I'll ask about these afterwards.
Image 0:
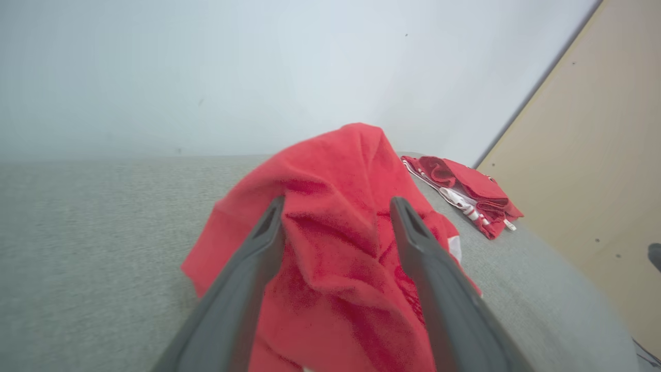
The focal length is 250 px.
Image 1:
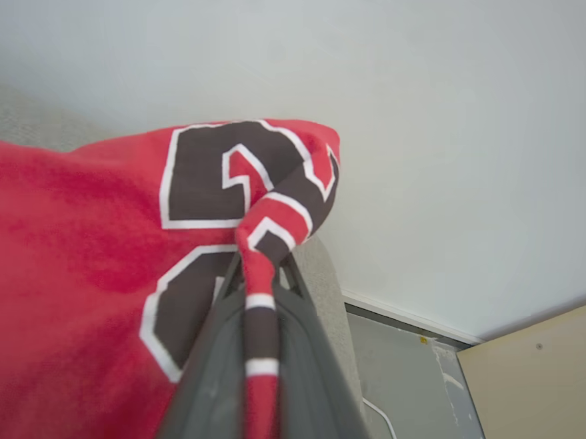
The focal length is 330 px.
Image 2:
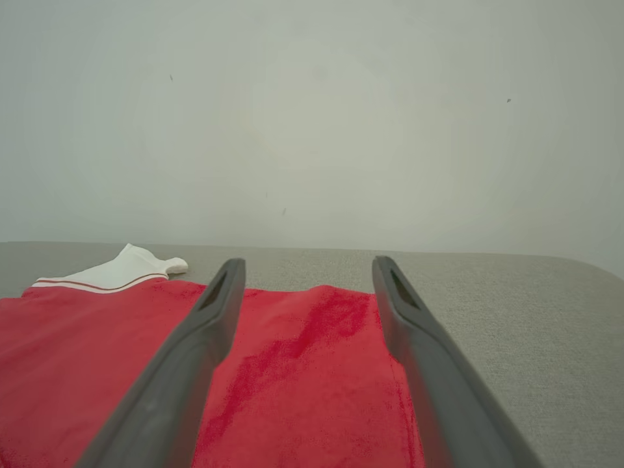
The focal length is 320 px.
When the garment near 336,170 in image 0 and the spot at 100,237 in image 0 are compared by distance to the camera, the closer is the garment near 336,170 in image 0.
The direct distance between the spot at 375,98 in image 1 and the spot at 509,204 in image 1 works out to 11.6 in.
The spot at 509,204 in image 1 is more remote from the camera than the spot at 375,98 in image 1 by 5.0 in.
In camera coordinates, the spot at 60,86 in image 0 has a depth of 11.2 in.
